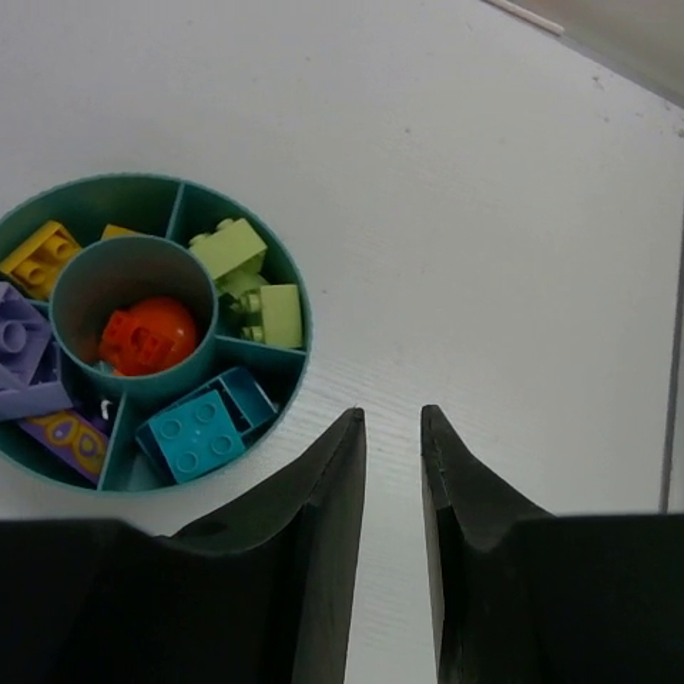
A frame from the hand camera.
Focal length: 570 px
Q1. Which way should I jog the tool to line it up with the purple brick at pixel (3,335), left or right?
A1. left

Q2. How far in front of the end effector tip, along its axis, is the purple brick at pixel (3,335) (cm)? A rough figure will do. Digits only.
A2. 7

